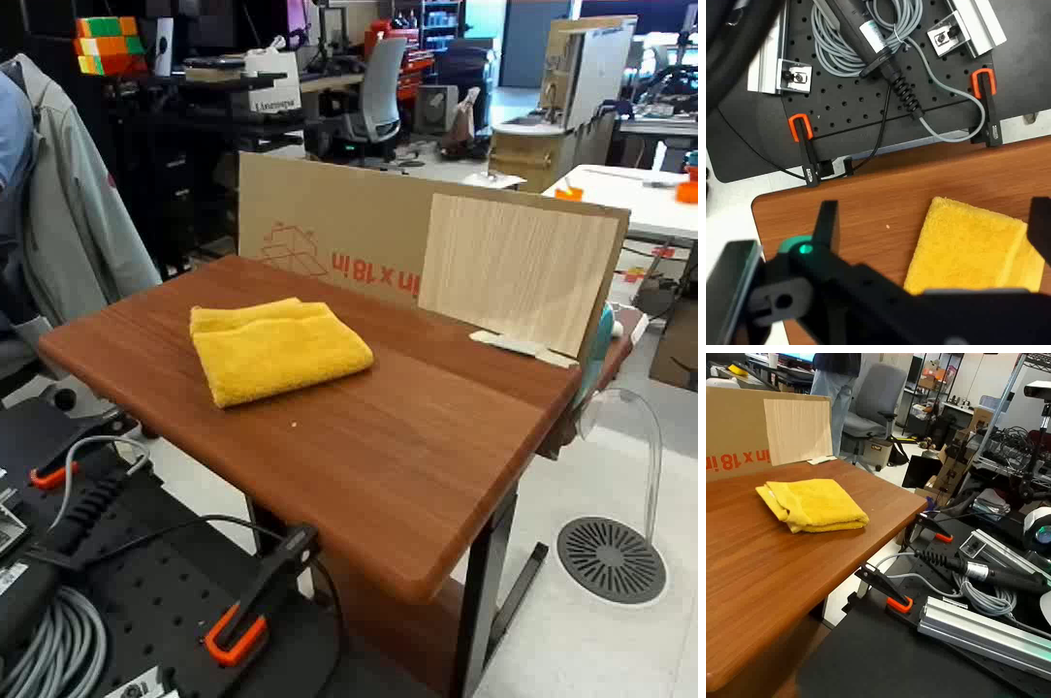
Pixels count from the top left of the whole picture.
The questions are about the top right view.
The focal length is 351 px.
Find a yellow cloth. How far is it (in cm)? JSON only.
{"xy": [970, 249], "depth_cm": 49.3}
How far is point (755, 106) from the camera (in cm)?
53.5
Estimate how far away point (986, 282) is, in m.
0.499
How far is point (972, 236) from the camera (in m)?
0.489
